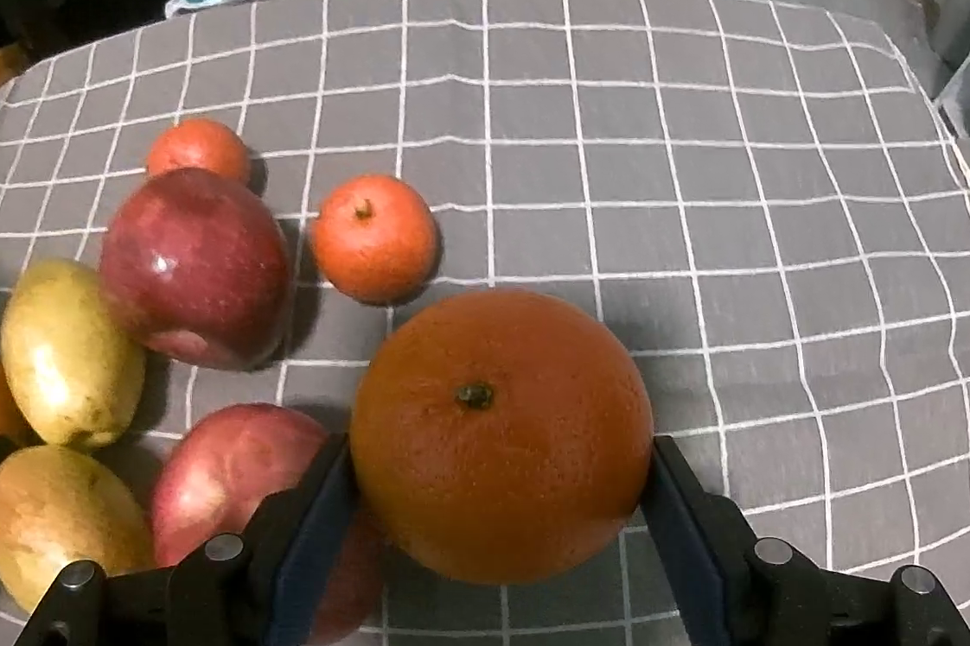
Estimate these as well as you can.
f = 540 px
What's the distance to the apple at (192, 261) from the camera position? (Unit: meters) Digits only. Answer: 0.138
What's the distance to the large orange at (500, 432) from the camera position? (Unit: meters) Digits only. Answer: 0.088
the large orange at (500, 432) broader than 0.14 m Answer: no
